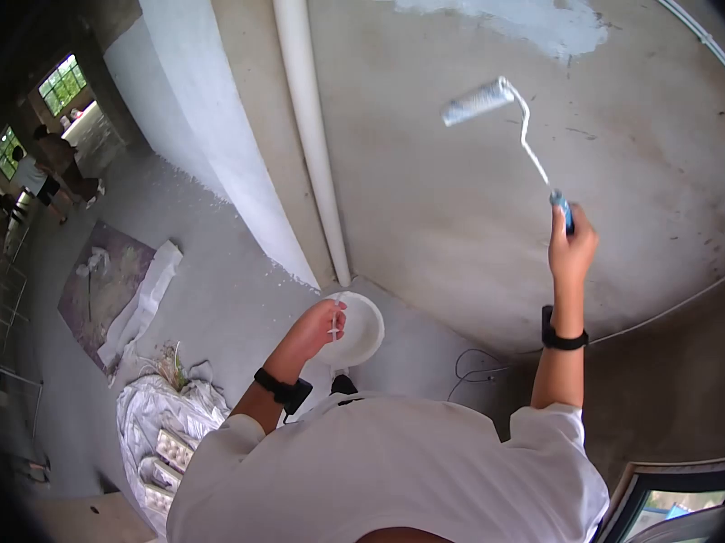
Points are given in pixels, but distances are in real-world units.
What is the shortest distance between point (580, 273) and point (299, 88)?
2.383 ft

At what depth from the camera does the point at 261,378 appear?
0.407 metres

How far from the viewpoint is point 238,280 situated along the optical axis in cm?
166.4

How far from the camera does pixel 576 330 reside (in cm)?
33.4

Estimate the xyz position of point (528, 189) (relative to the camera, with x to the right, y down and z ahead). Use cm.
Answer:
(36.9, -18.4, 52.3)

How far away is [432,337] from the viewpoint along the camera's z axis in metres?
1.539

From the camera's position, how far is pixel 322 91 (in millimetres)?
603

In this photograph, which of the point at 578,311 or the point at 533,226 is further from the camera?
the point at 533,226

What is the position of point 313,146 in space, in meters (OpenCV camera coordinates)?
(-0.151, -0.372, 0.767)

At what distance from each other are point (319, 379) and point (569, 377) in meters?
1.113

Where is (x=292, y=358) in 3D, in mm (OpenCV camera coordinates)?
(-113, 140, 423)

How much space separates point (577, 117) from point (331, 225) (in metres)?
0.975

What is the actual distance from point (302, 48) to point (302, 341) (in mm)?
628

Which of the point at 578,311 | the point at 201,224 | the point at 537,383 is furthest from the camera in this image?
the point at 201,224

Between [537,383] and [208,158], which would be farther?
[208,158]

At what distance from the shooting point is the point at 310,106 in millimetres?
641

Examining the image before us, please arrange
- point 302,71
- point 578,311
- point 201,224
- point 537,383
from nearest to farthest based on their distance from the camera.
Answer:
point 578,311
point 537,383
point 302,71
point 201,224

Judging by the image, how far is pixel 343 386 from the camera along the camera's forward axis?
1292mm

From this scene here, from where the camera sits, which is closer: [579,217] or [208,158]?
[579,217]

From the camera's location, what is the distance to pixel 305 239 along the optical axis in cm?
118.8

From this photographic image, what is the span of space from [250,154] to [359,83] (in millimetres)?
386

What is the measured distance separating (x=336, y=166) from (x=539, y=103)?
2.181 feet

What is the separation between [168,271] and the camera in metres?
1.579
